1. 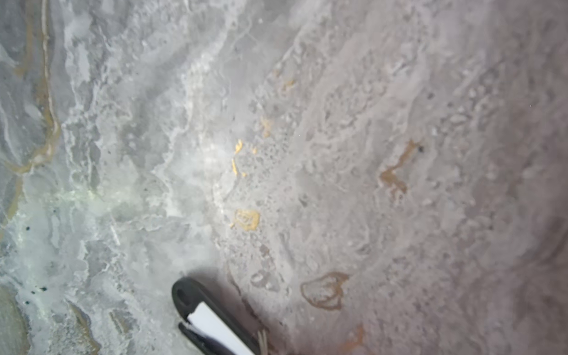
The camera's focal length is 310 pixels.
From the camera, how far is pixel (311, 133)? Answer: 9.1 centimetres.
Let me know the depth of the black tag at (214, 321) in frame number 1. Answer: 10.7 centimetres.
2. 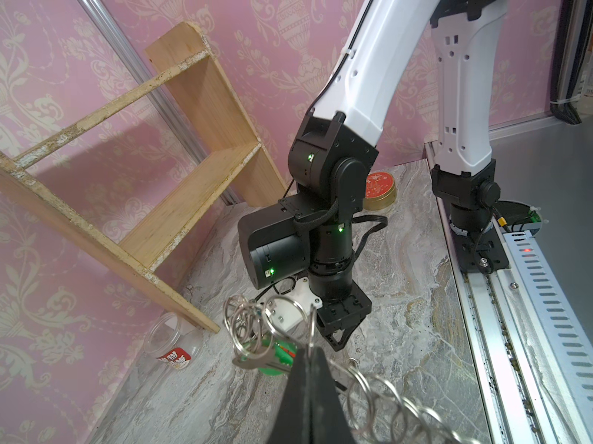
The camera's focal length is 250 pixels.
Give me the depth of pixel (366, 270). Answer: 50.6 centimetres.
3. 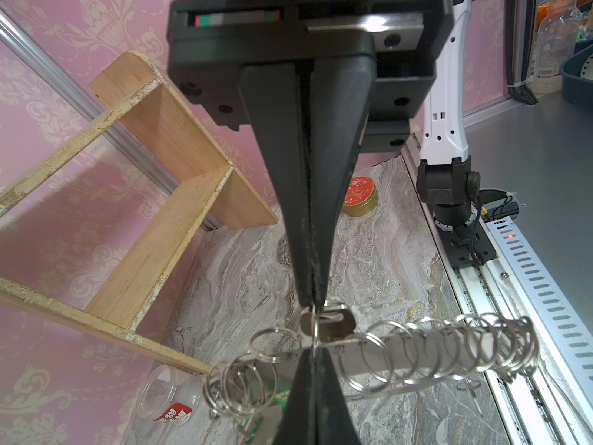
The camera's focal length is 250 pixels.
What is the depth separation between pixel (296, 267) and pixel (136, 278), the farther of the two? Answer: 41.4 centimetres.
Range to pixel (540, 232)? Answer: 37.4 centimetres.
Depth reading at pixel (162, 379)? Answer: 51.8 centimetres.
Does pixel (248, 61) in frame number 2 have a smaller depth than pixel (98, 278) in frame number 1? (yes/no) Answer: No.
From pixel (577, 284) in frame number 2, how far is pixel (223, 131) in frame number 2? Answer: 75.6 centimetres.
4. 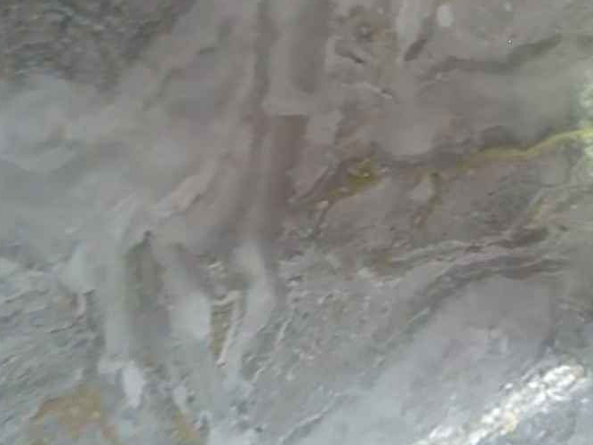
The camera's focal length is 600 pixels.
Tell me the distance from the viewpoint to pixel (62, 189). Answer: 17.8 centimetres.
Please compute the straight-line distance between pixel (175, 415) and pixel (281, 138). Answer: 7.7 centimetres.
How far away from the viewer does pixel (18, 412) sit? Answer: 19.2 centimetres.
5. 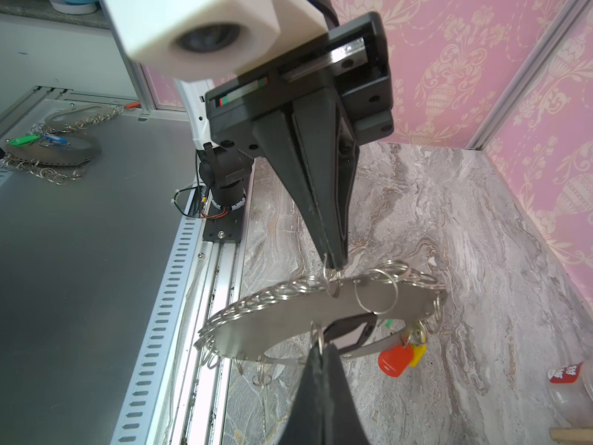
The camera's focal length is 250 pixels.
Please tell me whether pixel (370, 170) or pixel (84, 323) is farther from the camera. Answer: Pixel (370, 170).
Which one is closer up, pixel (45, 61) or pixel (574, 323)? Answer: Pixel (574, 323).
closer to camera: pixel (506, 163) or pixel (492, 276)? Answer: Pixel (492, 276).
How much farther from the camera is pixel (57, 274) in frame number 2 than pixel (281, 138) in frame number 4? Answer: 39.0 centimetres.
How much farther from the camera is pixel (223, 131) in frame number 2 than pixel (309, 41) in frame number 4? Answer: 52.6 centimetres.
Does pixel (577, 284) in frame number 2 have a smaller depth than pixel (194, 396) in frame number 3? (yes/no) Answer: Yes.
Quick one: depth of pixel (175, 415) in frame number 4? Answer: 18.1 centimetres.
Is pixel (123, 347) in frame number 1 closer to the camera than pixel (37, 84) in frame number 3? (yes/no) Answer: Yes.
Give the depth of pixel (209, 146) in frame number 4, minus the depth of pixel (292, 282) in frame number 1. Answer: 6.4 centimetres.
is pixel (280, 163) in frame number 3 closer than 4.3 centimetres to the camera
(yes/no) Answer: No.
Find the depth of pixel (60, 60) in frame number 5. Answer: 70.2 centimetres.
